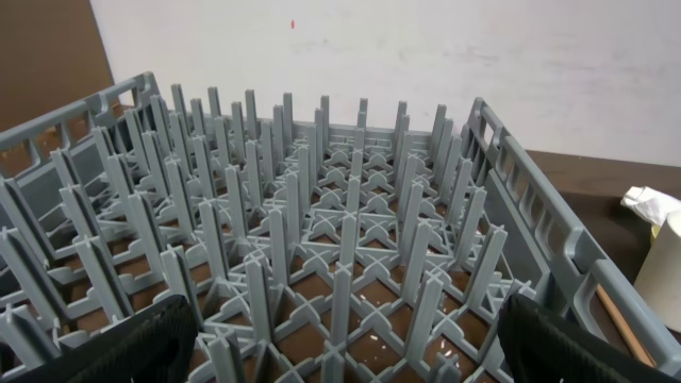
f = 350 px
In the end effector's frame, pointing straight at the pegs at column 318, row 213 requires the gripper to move down.
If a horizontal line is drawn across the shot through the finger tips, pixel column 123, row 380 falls below it.
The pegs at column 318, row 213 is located 0.28 m from the end effector's fingertips.
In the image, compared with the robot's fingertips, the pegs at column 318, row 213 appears higher.
